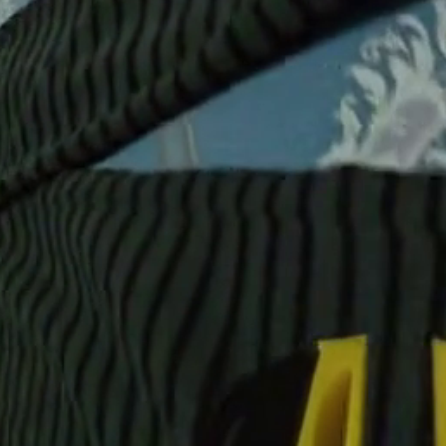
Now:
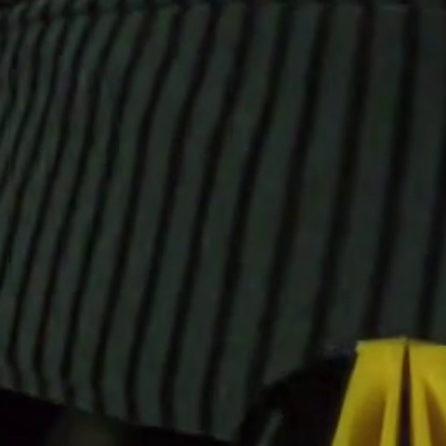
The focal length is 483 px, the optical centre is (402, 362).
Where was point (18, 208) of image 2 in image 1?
[85, 383]
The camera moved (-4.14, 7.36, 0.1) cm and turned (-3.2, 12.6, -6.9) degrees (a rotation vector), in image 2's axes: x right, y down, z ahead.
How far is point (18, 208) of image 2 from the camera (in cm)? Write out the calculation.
Match in image 1: (85, 383)
Lens distortion: too large to triangulate
Depth ~ 26.7 cm
